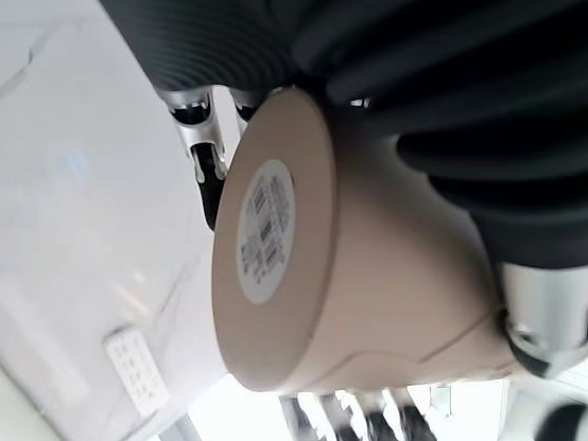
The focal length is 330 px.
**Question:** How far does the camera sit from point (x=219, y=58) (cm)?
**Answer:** About 8.3 centimeters.

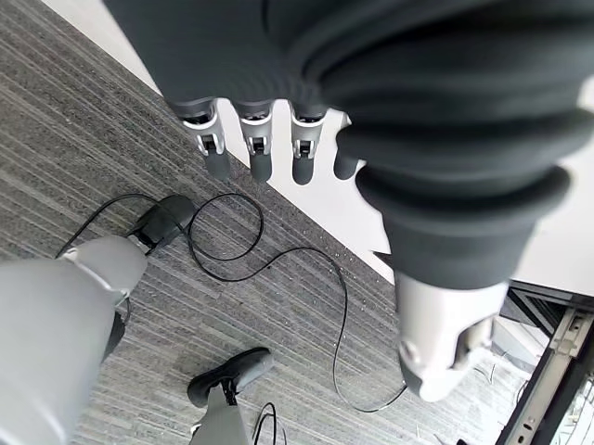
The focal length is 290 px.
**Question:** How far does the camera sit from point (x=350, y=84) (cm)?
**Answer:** About 6.0 centimeters.

